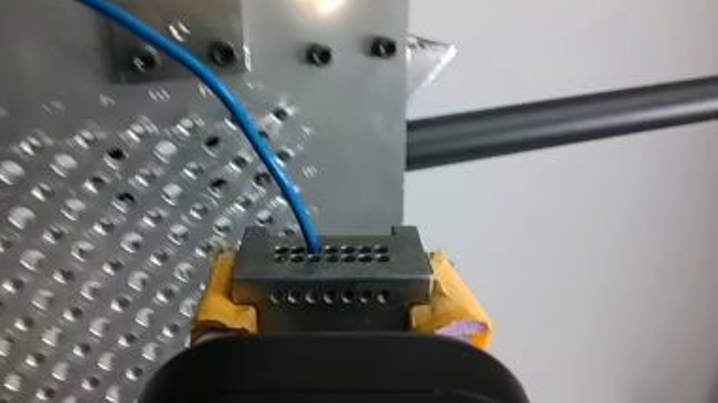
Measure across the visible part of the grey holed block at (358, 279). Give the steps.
Real span: about 4.2 cm
Edges: (230, 279), (432, 279)
Apparent span = 432 - 230 = 202 px
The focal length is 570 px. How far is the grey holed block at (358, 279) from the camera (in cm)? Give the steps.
Distance = focal length * real span / apparent span = 570 * 4.2 / 202 = 11.9 cm
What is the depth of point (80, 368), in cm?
26.7
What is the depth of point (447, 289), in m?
0.123
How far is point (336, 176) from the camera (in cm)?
27.1
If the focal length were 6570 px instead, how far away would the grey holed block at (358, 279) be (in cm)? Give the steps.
Distance = focal length * real span / apparent span = 6570 * 4.2 / 202 = 136.6 cm
